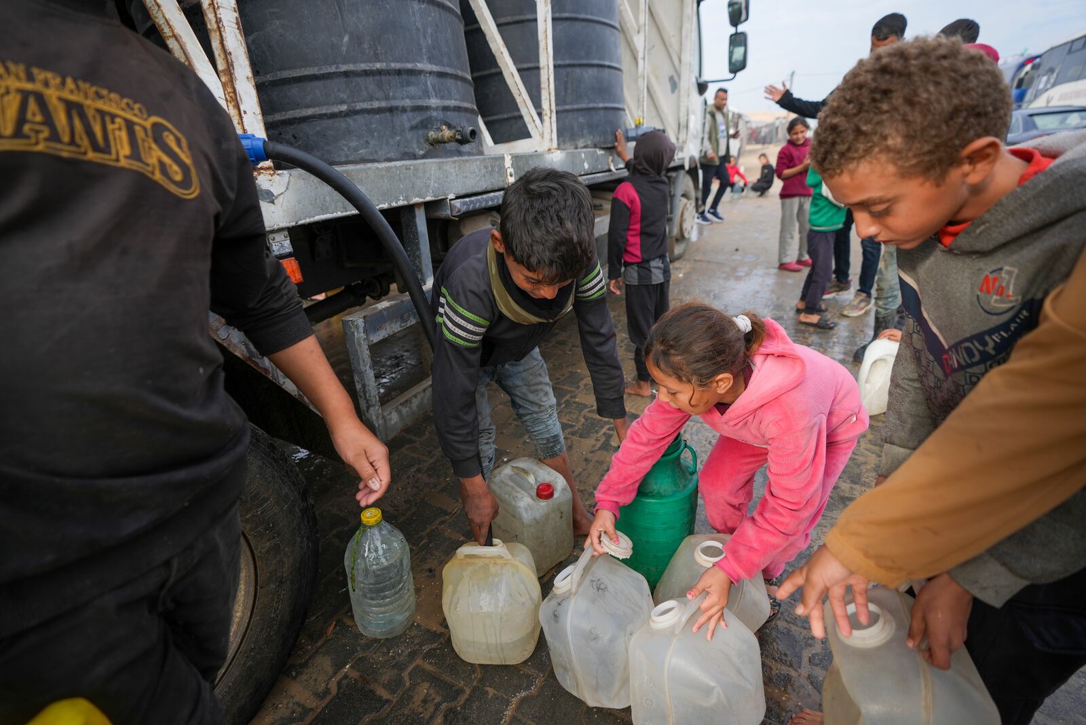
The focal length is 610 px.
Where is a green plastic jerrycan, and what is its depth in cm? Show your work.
Position in the image: (662, 511)
Edge pixels: (642, 575), (681, 434)
Size in the image = sqrt((681 - 642)^2 + (575 - 434)^2) = 146 px
Actual size: about 34.8 cm
Distance = focal length * actual size / size in the image = 610 * 34.8 / 146 = 145.4 cm
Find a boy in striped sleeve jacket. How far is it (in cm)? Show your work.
Position in the image: (513, 328)
Edge pixels: (483, 540), (548, 168)
Size in the image = sqrt((548 - 483)^2 + (540 - 168)^2) = 378 px
Actual size: about 88.2 cm
Distance = focal length * actual size / size in the image = 610 * 88.2 / 378 = 142.3 cm
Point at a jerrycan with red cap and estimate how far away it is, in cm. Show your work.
Position in the image: (533, 511)
Edge pixels: (512, 461), (557, 563)
Size in the image = sqrt((557 - 512)^2 + (563 - 461)^2) = 111 px
Actual size: about 30.2 cm
Distance = focal length * actual size / size in the image = 610 * 30.2 / 111 = 166.0 cm
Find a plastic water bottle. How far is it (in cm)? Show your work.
Position in the image: (379, 577)
Edge pixels: (372, 507), (385, 637)
Size in the image = sqrt((385 - 372)^2 + (637 - 507)^2) = 131 px
Actual size: about 32.5 cm
Distance = focal length * actual size / size in the image = 610 * 32.5 / 131 = 151.3 cm
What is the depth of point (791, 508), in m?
1.186
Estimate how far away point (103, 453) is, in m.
0.684
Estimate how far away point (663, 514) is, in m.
1.435
